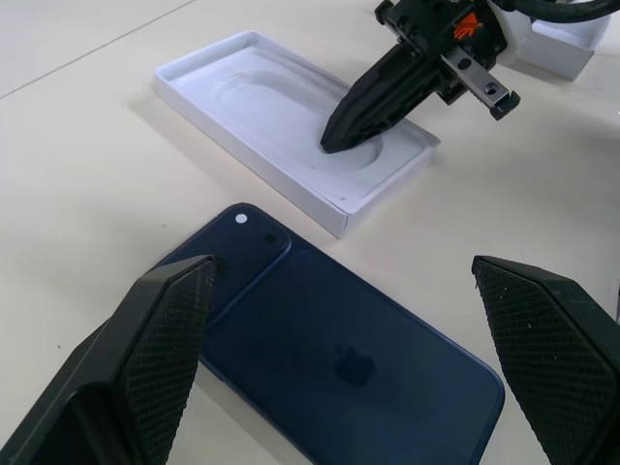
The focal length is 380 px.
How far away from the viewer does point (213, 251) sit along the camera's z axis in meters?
0.189

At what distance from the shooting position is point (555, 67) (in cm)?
31.2

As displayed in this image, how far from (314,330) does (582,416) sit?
0.116 metres

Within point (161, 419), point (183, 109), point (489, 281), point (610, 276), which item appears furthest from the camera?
point (183, 109)

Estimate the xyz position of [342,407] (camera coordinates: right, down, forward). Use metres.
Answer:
(0.013, 0.069, 0.152)

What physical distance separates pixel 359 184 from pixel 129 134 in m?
0.149

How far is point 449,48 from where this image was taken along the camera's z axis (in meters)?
0.197

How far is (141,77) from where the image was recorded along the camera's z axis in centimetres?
27.3

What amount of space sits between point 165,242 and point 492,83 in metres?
0.184

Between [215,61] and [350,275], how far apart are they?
0.202 metres

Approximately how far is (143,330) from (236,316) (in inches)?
4.24

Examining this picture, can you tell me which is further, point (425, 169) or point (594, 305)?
point (425, 169)

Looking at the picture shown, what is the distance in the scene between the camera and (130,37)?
300 millimetres

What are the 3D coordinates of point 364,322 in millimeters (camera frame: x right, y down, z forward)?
(25, 40, 174)

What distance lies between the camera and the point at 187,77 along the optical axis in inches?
10.77

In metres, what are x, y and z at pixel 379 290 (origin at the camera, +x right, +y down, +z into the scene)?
(0.033, 0.027, 0.184)

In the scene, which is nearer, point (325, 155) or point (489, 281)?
point (489, 281)

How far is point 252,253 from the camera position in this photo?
0.190 m

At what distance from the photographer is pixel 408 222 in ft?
0.705

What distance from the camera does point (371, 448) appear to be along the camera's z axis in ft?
0.472

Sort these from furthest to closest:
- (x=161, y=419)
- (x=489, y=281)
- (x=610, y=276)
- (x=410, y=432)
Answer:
(x=610, y=276) > (x=410, y=432) > (x=489, y=281) > (x=161, y=419)

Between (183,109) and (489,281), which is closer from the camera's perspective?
(489,281)

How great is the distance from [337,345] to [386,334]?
2.3 centimetres
